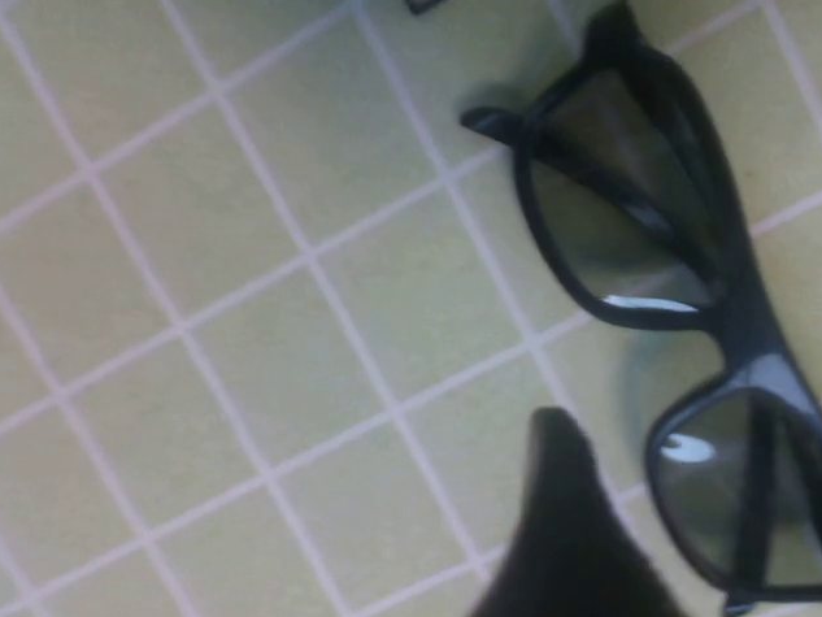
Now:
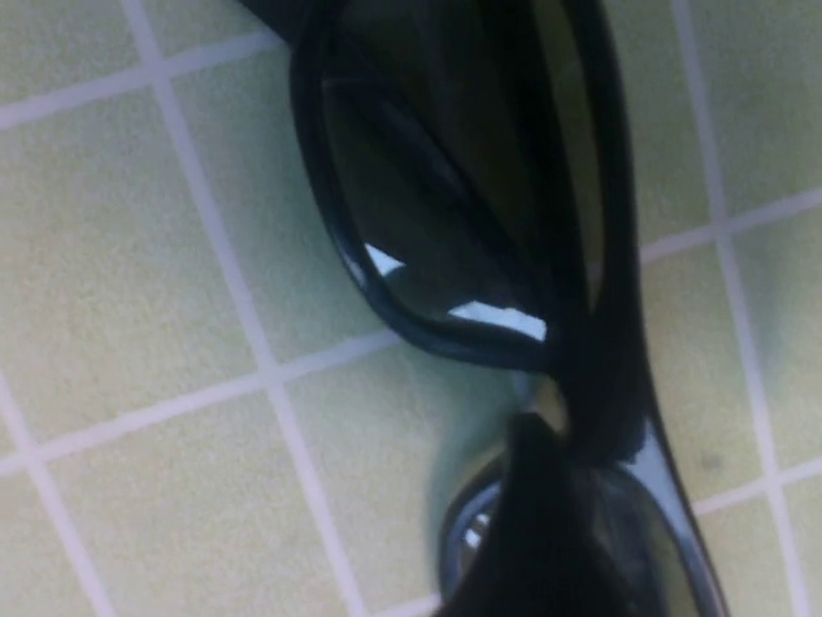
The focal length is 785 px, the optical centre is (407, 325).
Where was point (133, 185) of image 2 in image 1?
[441, 239]
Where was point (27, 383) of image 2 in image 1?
[402, 363]
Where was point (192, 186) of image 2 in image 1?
[474, 232]
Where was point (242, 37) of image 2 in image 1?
[488, 140]
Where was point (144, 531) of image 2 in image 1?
[480, 443]
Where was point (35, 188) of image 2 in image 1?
[390, 253]
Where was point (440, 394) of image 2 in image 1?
[653, 331]
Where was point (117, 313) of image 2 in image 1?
[444, 314]
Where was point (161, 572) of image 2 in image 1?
[494, 467]
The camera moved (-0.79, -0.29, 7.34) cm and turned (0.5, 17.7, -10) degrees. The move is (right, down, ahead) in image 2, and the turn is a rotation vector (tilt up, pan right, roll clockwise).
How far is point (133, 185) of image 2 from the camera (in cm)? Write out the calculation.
In image 1: (441, 239)
Lens distortion: small
Without the rotation = (441, 239) rotated by (-0.5, -17.7, 10) degrees = (209, 229)
Parallax in x = 209 - 133 = 76 px
Pixels from centre = 209 - 407 = -198 px
Depth = (focal length * move right - pixels from centre * move ahead) / parallax = (785 * (-0.79) - (-198) * 7.34) / 76 = (-620.15 - (-1453.32)) / 76 = 833.17 / 76 = 11.0 cm
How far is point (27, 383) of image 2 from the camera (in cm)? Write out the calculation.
In image 1: (402, 363)
Lens distortion: small
Without the rotation = (402, 363) rotated by (-0.5, -17.7, 10) degrees = (144, 349)
Parallax in x = 144 - 27 = 117 px
Pixels from centre = 144 - 407 = -263 px
Depth = (focal length * move right - pixels from centre * move ahead) / parallax = (785 * (-0.79) - (-263) * 7.34) / 117 = (-620.15 - (-1930.42)) / 117 = 1310.27 / 117 = 11.2 cm
